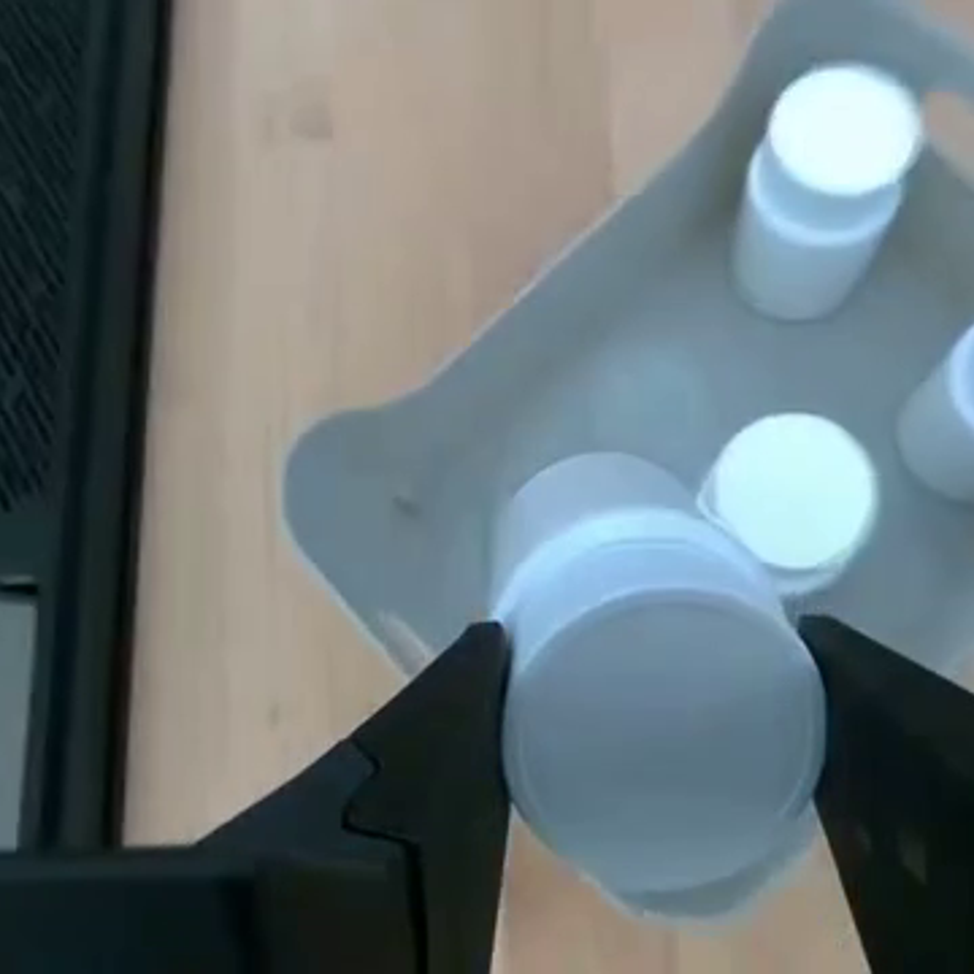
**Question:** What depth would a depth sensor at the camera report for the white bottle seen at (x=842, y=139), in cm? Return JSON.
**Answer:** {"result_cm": 20.9}

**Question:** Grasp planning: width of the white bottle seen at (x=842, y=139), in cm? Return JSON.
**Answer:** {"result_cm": 3.7}

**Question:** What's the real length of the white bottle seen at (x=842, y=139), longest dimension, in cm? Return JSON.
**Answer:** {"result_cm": 7.5}

